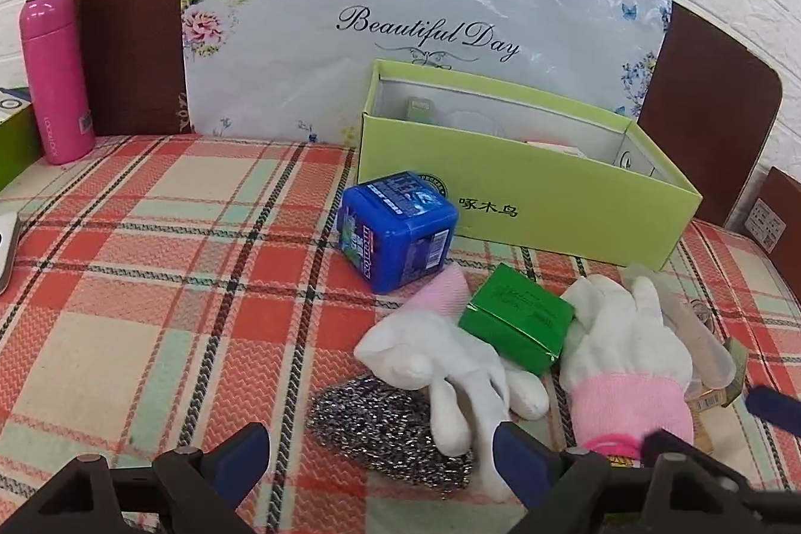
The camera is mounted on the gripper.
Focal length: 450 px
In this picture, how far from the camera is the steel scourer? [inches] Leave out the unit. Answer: 7.5
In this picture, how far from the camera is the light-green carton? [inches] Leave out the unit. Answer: 11.6
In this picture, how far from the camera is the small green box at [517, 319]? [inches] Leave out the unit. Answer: 9.8
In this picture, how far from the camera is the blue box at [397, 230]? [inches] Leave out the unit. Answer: 9.9
